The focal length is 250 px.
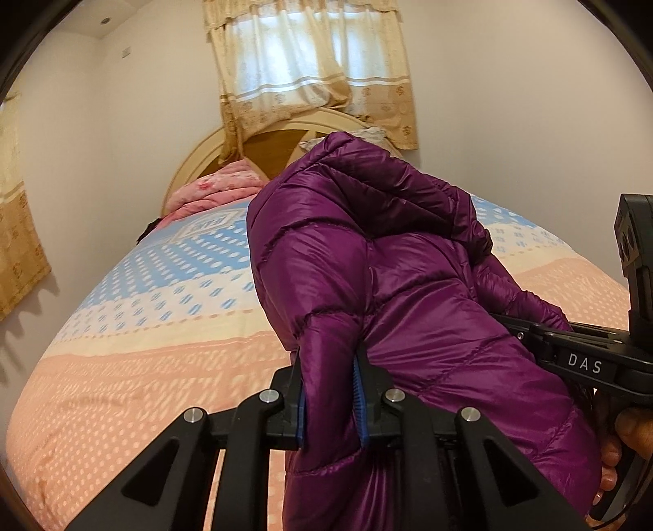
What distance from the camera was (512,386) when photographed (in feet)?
0.261

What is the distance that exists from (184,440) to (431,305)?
4.77 inches

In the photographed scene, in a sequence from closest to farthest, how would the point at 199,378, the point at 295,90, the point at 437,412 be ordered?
the point at 437,412, the point at 199,378, the point at 295,90

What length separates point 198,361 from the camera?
31.9cm

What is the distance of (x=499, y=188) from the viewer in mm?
1474

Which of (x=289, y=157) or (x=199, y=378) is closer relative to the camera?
(x=199, y=378)

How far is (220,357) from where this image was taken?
325mm

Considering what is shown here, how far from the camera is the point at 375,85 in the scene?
4.669ft

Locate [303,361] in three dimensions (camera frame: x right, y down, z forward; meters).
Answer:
(-0.010, 0.030, 0.089)

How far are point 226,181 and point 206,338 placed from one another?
45.54 inches

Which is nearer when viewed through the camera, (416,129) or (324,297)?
(324,297)

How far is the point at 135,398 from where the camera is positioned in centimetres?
25.3

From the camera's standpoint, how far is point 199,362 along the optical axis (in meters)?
0.319

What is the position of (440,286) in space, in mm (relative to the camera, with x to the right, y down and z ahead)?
(63, 3, 132)

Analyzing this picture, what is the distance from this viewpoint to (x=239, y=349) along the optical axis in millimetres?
335

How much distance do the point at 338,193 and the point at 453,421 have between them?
132 millimetres

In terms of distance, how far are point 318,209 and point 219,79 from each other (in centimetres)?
188.7
